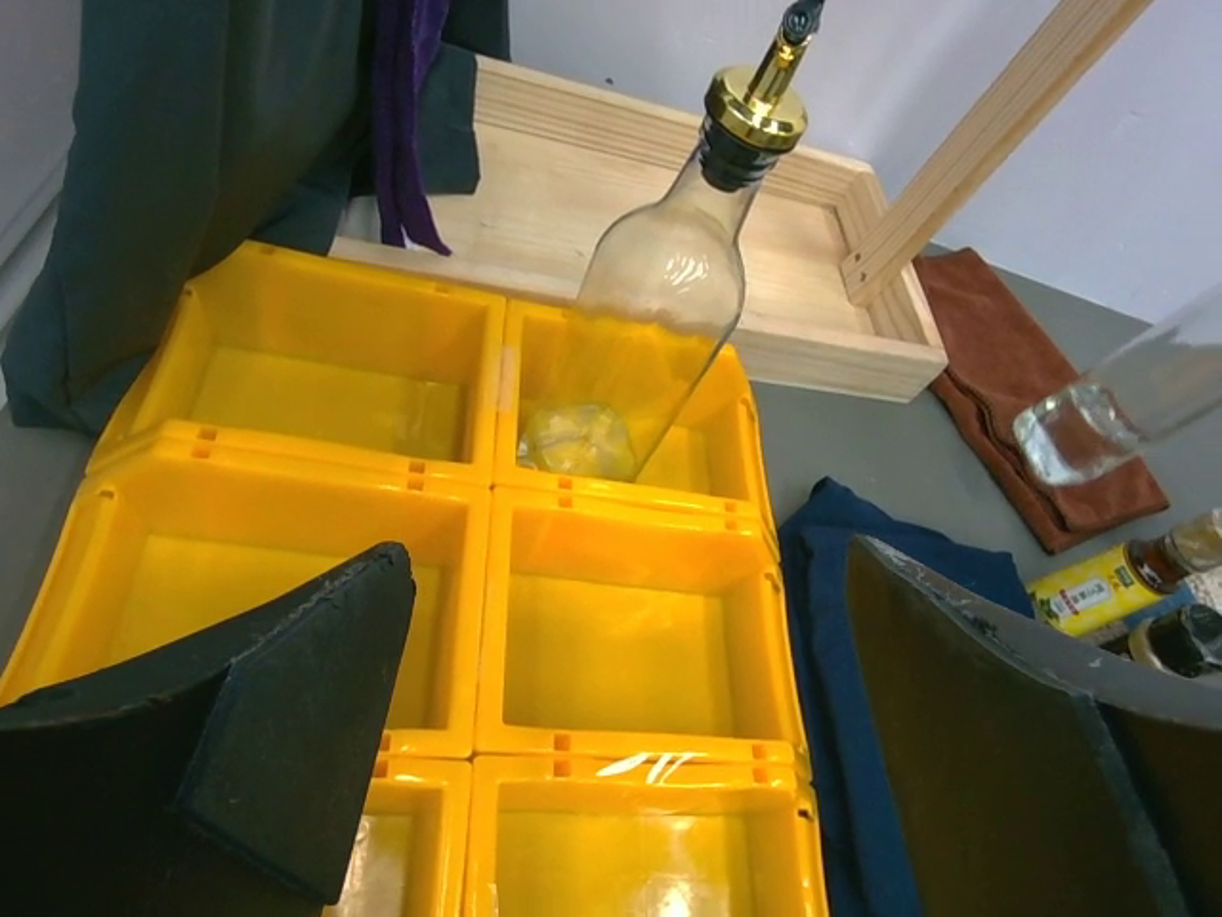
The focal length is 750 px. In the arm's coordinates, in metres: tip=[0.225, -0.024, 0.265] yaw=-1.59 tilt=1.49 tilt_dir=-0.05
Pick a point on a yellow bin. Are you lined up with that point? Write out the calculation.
Yellow bin: pixel (188, 533)
Going straight down, the gripper lands at: (474, 756)
Gap right in the image ~ -0.141 m
Gap up in the image ~ 0.105 m
Image right, in the arm's axes = (cos(yaw), sin(yaw)) = (cos(-1.59), sin(-1.59)) = (-0.019, -1.000)
Image up, in the arm's axes = (-sin(yaw), cos(yaw)) = (1.000, -0.019)
Move = gap right * image right + gap up * image up = -0.141 * (-0.019, -1.000) + 0.105 * (1.000, -0.019) = (0.108, 0.139) m
New position = tip + move = (0.225, -0.024) + (0.108, 0.139) = (0.333, 0.115) m
Distance to move = sqrt(0.108**2 + 0.139**2) = 0.176 m
Lined up (within 0.02 m)? 0.176 >= 0.02, so no
